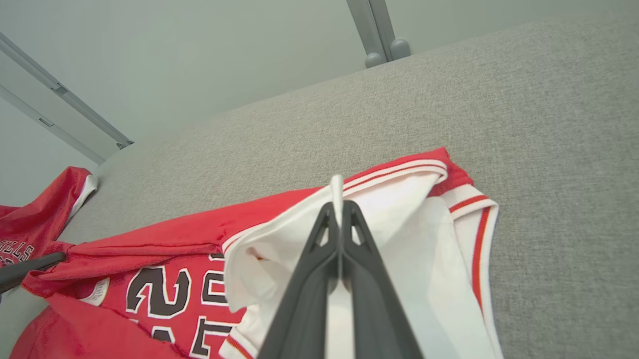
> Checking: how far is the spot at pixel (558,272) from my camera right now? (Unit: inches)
4.8 in
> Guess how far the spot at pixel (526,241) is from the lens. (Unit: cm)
13.6 cm
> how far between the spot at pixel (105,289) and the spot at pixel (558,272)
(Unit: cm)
35.6 cm
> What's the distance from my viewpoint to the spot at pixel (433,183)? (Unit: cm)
14.1 cm
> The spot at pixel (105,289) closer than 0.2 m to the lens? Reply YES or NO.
NO
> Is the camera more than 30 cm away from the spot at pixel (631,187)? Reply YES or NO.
NO
